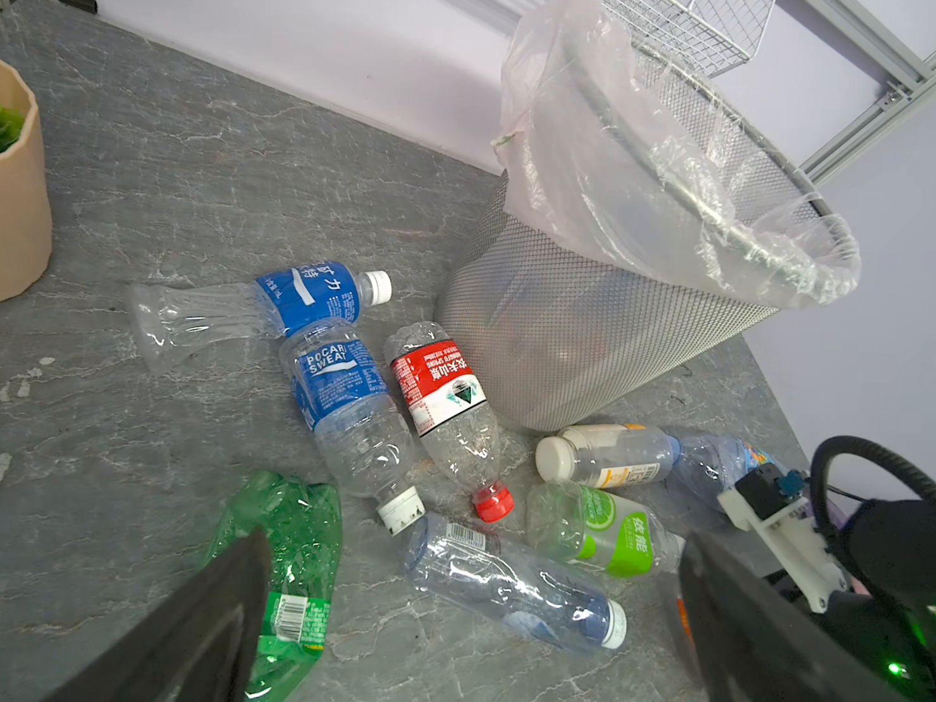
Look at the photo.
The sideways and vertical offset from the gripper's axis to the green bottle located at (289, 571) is 4.3 inches to the left and 6.7 inches down.
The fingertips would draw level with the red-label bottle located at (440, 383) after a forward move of 9.6 inches.
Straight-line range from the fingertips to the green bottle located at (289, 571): 9.2 inches.
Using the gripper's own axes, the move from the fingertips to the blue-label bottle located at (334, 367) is 3.7 inches to the left, 3.5 inches down and 8.5 inches forward.
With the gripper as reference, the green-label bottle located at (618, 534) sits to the right.
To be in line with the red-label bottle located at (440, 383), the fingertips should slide 0.6 inches to the left.
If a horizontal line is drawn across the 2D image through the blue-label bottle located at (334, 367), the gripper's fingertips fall below it.
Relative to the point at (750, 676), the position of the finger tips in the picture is higher.
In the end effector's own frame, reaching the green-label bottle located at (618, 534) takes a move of 5.4 inches to the right, 9.1 inches down and 7.4 inches forward.
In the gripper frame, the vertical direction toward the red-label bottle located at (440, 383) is down.
